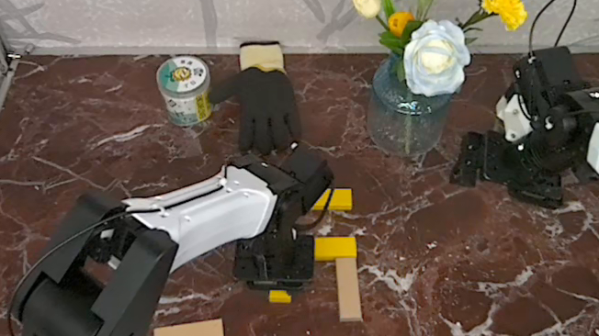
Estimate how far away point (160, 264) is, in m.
0.511
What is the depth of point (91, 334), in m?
0.508
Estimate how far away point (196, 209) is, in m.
0.598
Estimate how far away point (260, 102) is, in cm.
115.3
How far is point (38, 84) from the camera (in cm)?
119.5
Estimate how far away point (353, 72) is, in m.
1.208
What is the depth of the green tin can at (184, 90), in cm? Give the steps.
Physical size ≈ 12.1 cm
Edges: (178, 54), (190, 127)
Size in pixels = √((190 - 178)² + (127 - 54)²) = 74 px
Focal length ≈ 680 px
Distance = focal length × physical size / size in pixels = 680 × 12.1 / 74 = 111.2 cm
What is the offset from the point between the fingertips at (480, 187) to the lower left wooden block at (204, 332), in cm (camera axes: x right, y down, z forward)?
-36.6, 19.2, -0.4
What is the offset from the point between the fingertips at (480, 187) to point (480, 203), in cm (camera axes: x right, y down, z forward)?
3.9, 4.0, 13.8
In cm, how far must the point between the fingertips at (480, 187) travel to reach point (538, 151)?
16.8
